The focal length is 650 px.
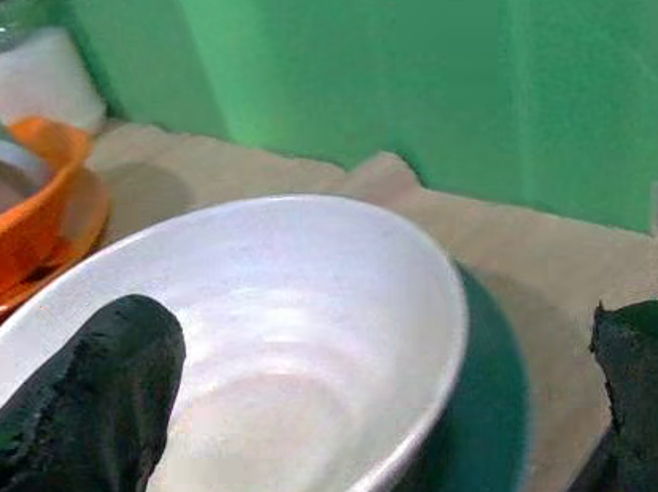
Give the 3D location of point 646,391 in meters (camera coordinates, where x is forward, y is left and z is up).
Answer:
(0.081, -0.041, -0.019)

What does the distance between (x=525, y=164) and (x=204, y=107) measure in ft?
0.792

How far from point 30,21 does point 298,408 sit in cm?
43.1

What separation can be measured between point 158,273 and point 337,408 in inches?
3.20

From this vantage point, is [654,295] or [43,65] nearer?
[654,295]

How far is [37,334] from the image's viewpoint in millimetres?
213

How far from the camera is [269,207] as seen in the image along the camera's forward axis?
0.230 metres

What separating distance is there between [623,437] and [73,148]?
1.185ft

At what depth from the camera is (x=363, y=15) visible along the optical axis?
285 millimetres

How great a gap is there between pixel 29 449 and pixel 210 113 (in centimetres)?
38.9

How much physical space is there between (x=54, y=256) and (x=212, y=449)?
19.5 centimetres

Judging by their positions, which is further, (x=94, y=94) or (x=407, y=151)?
(x=94, y=94)

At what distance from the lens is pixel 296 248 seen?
0.754 ft

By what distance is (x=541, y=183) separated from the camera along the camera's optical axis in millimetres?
274

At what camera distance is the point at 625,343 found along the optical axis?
0.086 meters

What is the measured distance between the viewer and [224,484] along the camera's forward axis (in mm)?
200

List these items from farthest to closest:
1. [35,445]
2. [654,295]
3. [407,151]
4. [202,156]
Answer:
[202,156] > [407,151] > [654,295] > [35,445]

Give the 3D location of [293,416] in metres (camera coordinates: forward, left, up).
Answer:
(0.214, 0.012, -0.058)

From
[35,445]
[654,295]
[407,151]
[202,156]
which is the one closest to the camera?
[35,445]

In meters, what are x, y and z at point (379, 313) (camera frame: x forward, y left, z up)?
(0.211, -0.017, -0.022)

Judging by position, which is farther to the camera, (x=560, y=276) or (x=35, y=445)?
(x=560, y=276)

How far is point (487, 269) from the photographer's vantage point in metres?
0.265

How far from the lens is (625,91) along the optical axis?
0.745 feet
